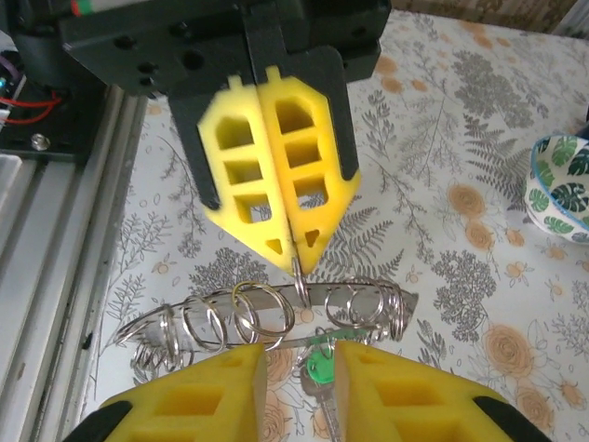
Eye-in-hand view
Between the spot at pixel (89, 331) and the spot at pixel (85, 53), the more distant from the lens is the spot at pixel (89, 331).
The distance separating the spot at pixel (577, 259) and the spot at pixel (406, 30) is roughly 0.378 metres.
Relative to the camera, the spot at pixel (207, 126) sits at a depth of 0.106 metres.
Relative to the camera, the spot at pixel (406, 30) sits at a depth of 0.524 metres.
